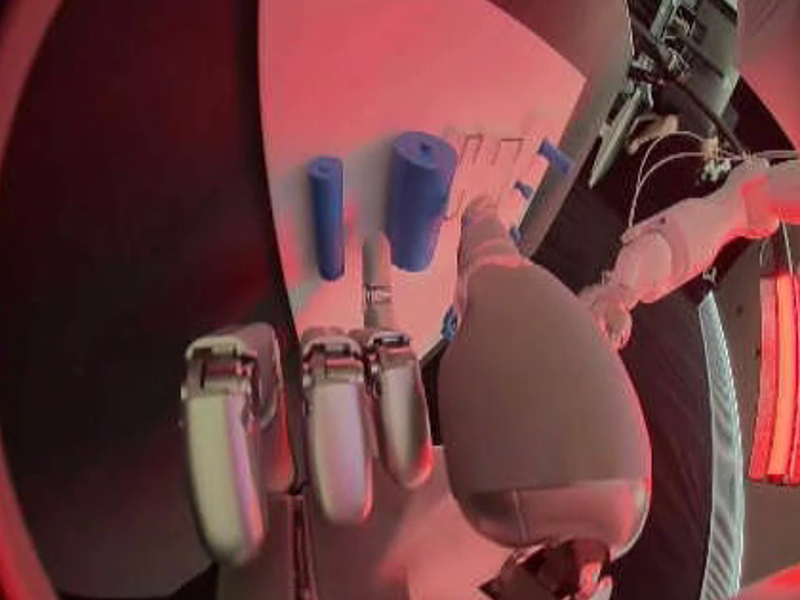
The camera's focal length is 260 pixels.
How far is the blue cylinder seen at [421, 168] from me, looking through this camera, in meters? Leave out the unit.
0.110
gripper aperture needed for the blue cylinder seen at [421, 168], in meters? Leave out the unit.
0.030
